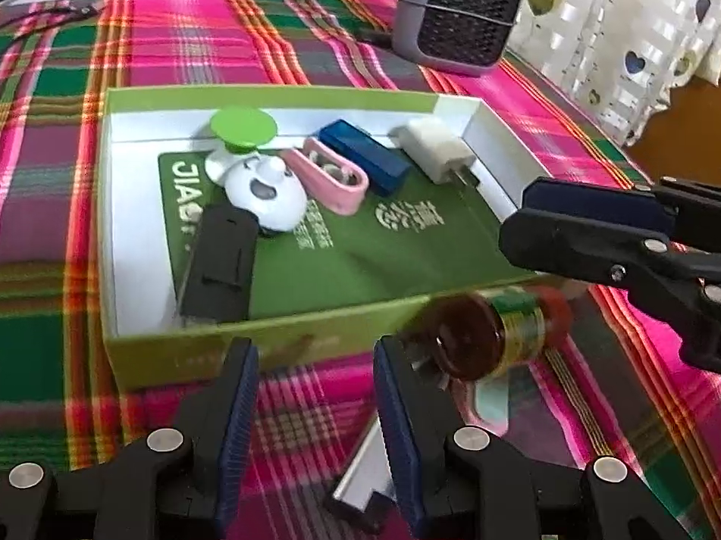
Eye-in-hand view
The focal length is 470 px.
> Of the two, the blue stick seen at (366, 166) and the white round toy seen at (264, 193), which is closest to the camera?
The white round toy
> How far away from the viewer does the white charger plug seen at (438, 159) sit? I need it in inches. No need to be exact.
10 inches
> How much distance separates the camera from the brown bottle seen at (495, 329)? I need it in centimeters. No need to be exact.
14 centimeters
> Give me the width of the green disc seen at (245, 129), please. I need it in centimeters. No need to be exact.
3 centimeters
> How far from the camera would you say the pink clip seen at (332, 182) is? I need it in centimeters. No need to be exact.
22 centimeters
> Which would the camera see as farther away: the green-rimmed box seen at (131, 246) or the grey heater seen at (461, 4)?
The grey heater
